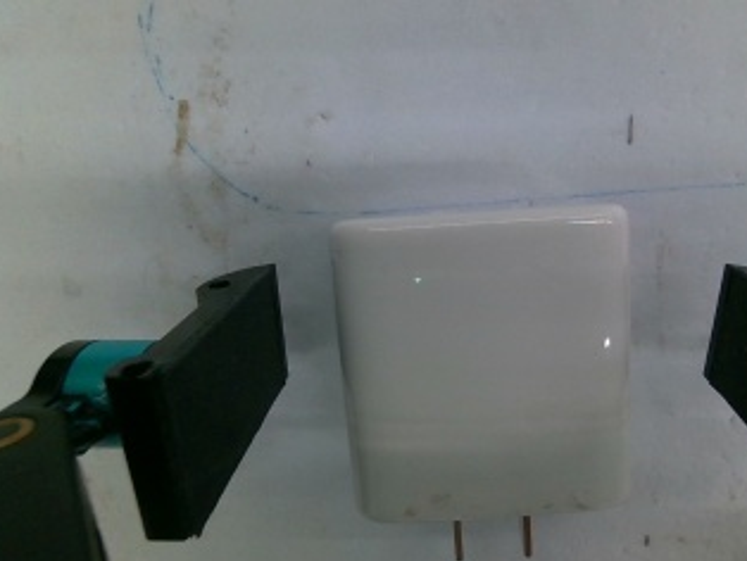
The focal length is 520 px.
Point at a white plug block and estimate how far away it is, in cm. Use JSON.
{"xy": [481, 295], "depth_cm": 7.6}
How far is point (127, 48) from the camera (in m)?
0.096
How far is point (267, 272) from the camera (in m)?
0.098
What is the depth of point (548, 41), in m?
0.097
